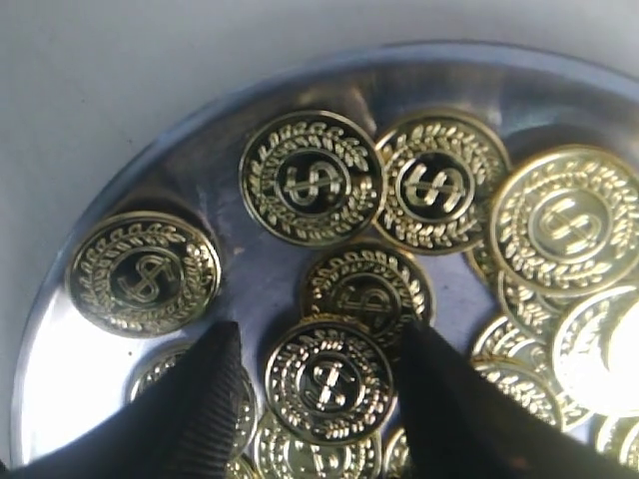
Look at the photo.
1. Along the approach direction, how far is the plate at (240,200) past the fingertips? Answer in a sentence.
The axial distance from the jaws to the plate at (240,200) is 0.009 m.
2. Up or down from the gripper's aim in the wrist cam: how far to the plate at (240,200)? Answer in a sentence.
The vertical component of the plate at (240,200)'s offset from the gripper axis, in the wrist image, is 0.038 m up.
3. Relative to where the hand is now, is the plate at (240,200) left or right? Answer in a sentence.
The plate at (240,200) is positioned to the gripper's left.
